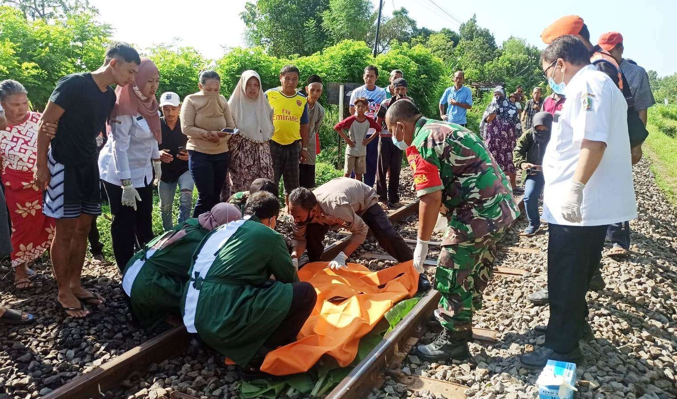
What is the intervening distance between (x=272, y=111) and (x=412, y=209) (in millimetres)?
2781

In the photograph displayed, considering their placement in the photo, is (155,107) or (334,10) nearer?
(155,107)

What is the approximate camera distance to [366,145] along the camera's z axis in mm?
7781

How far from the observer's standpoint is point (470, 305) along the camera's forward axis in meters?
3.28

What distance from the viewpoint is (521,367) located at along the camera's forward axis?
3133 mm

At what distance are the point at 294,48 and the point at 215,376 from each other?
137ft

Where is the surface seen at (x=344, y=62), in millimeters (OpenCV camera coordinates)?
(194, -4580, 16109)

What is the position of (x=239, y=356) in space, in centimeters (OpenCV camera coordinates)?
(-64, 102, 313)

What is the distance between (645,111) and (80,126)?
213 inches

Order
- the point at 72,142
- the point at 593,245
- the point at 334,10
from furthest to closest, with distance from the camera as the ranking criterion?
the point at 334,10
the point at 72,142
the point at 593,245

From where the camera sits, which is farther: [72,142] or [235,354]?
[72,142]

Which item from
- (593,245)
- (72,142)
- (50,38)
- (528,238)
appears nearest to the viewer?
(593,245)

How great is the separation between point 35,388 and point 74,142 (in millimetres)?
1839

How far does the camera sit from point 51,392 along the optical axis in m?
2.74

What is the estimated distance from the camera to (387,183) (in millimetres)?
9734

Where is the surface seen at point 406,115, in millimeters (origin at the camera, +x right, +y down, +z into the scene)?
(456, -562, 3225)

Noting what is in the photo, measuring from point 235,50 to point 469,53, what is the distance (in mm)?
50812

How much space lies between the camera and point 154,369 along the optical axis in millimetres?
3264

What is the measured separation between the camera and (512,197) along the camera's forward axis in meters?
3.32

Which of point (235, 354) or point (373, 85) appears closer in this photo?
point (235, 354)

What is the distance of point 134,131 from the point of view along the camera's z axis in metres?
4.43

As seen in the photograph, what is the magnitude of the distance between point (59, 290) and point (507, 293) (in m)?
3.92

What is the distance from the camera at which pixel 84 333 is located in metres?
3.67
